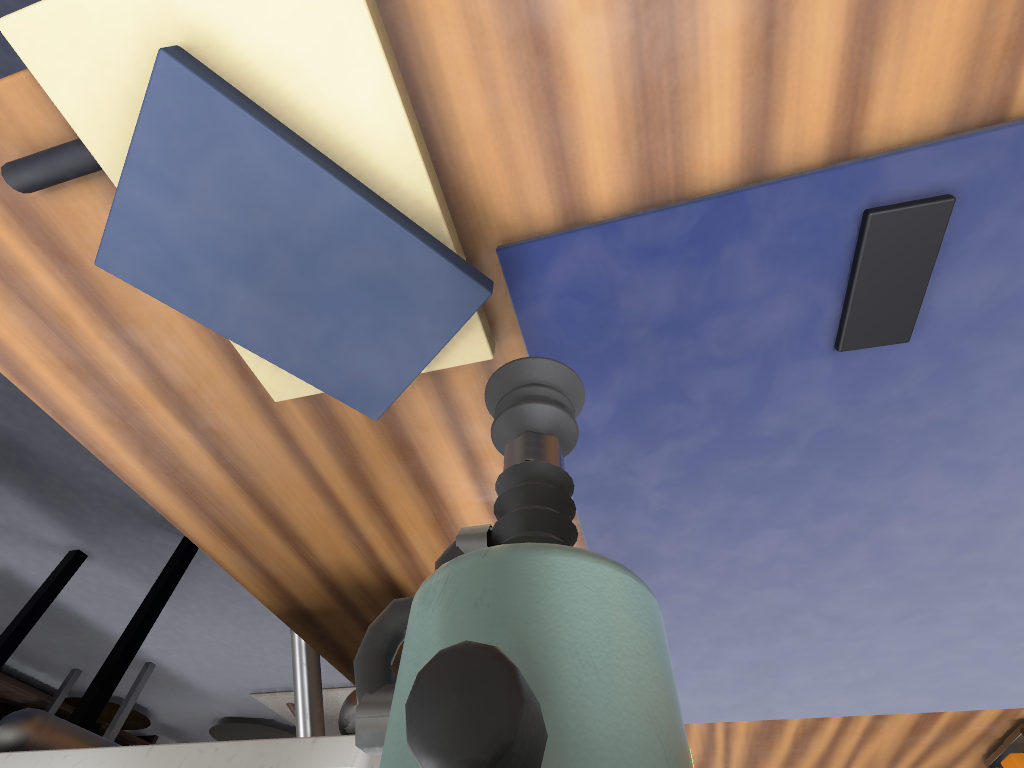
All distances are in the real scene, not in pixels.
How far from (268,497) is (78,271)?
0.917ft

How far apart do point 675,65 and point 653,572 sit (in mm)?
515

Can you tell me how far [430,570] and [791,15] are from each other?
625 millimetres

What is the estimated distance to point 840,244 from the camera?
0.336m

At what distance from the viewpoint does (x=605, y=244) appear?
0.343 m

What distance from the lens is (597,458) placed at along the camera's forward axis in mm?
476

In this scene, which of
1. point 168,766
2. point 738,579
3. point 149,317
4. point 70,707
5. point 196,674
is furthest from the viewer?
point 70,707

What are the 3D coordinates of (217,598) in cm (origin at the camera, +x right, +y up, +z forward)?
(-131.0, -95.4, 223.2)

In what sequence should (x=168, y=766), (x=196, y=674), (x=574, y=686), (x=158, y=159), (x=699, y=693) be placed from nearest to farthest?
(x=574, y=686) < (x=158, y=159) < (x=168, y=766) < (x=699, y=693) < (x=196, y=674)

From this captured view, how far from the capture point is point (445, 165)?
328 mm

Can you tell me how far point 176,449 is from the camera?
0.513 meters

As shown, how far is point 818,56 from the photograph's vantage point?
0.283 metres

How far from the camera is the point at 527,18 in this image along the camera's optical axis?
0.277m

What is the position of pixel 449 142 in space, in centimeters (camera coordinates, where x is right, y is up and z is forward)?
(-4.0, 15.4, 31.9)

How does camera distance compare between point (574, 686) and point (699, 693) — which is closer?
point (574, 686)

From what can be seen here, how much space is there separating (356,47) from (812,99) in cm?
26.3

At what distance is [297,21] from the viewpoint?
0.867 feet

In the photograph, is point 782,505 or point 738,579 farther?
point 738,579

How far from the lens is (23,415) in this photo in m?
1.549

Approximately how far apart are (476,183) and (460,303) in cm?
8.0

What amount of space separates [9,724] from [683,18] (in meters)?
0.885

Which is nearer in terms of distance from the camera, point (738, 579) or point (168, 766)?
point (168, 766)

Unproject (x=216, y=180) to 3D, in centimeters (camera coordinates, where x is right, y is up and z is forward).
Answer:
(-17.7, 12.2, 30.0)
